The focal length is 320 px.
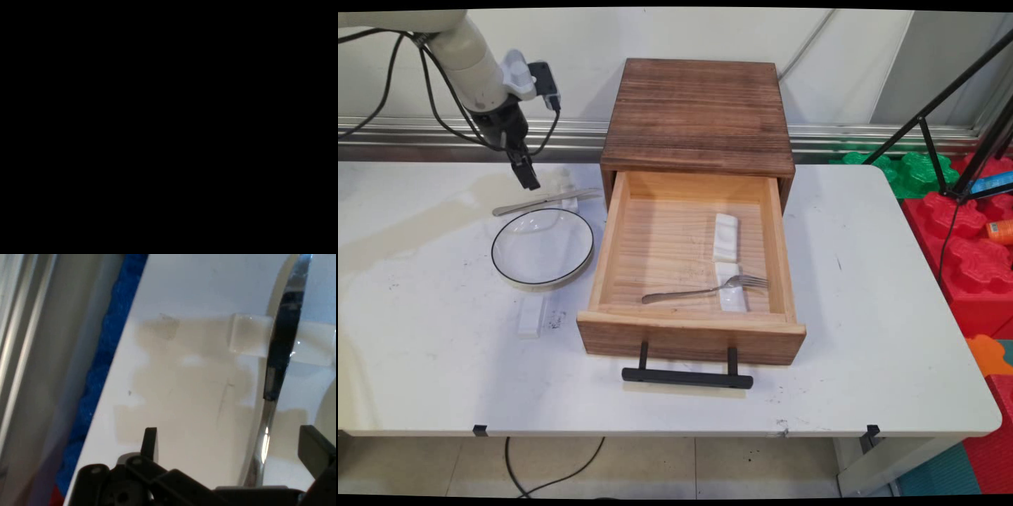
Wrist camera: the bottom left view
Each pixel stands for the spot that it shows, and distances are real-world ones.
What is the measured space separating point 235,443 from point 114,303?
31.3 centimetres

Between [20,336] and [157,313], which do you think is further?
[20,336]

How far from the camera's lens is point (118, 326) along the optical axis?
49.6 centimetres

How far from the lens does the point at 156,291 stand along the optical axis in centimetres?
27.3

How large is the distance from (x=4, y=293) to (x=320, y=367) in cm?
30.2

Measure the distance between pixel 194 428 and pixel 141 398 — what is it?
0.054 meters

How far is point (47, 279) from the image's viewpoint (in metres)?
0.351

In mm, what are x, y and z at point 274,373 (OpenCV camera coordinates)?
(81, -5, 244)

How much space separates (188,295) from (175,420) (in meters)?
0.109

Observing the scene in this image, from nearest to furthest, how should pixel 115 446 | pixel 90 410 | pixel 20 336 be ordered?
pixel 115 446
pixel 20 336
pixel 90 410

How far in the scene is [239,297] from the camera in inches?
10.04

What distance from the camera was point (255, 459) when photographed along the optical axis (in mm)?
265

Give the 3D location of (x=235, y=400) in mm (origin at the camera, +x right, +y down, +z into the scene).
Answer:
(56, 17, 266)

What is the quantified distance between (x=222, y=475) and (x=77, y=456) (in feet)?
1.160

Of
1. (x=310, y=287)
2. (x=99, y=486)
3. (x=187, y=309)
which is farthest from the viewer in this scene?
(x=187, y=309)

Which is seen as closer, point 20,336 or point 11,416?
point 20,336

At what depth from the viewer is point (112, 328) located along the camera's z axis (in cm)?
50.1

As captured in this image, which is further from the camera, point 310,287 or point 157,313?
point 157,313

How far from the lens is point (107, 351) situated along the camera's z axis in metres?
0.536

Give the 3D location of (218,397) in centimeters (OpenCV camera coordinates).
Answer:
(4.3, 1.5, 27.0)

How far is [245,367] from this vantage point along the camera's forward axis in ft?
0.853

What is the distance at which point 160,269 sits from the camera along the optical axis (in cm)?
27.0
